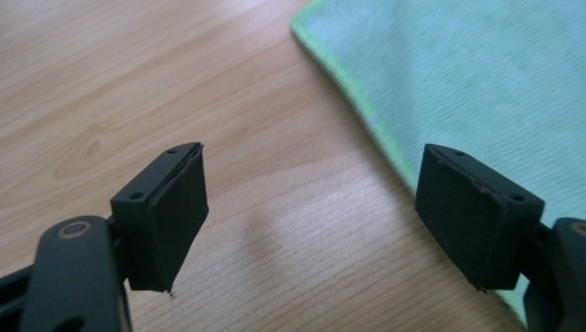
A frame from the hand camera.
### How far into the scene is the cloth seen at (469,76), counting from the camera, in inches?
5.6 in

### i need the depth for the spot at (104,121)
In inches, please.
6.5 in

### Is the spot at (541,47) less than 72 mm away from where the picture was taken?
Nope

